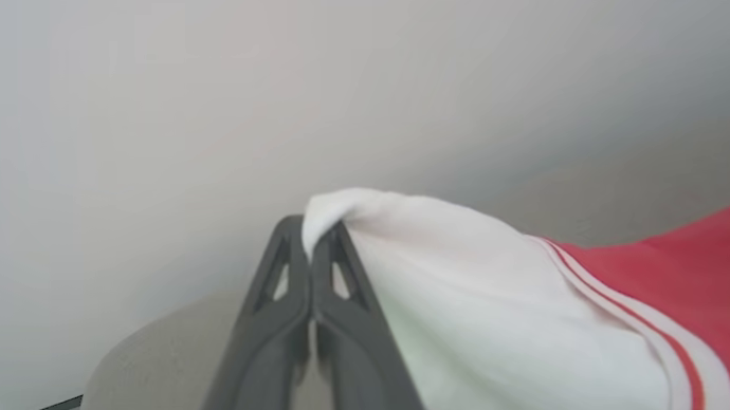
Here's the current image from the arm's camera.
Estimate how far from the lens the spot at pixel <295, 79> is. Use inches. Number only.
20.7
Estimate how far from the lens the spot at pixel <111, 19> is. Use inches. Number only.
16.7
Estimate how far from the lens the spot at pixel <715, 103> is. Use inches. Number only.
28.8
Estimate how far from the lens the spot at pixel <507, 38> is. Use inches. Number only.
21.8
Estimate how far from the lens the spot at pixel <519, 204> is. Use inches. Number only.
21.2
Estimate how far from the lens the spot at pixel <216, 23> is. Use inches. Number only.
17.8
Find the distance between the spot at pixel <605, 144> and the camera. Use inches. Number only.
28.8
